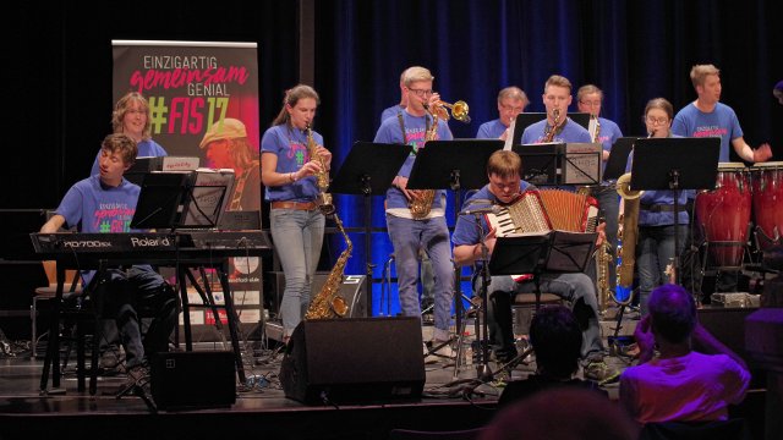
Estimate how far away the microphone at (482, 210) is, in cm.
1251.8
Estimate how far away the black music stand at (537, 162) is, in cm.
1364.3
